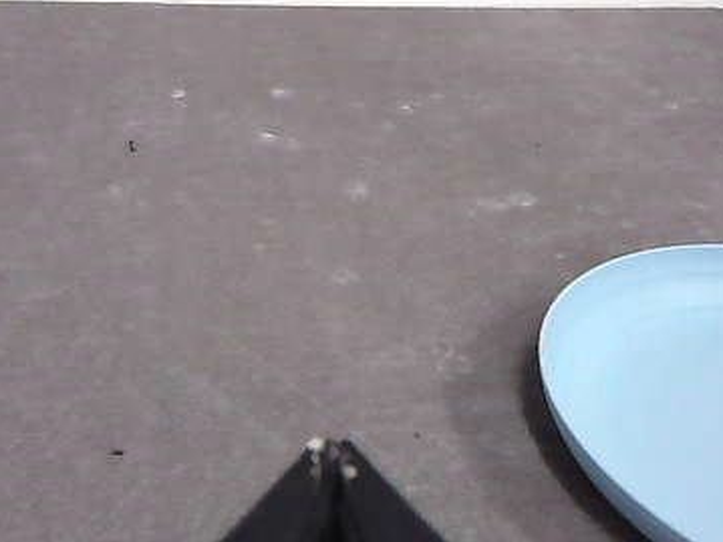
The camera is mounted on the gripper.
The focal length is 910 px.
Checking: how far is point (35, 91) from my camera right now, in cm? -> roughly 56.5 centimetres
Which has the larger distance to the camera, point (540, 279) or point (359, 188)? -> point (359, 188)
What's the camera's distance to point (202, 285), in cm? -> roughly 39.3 centimetres
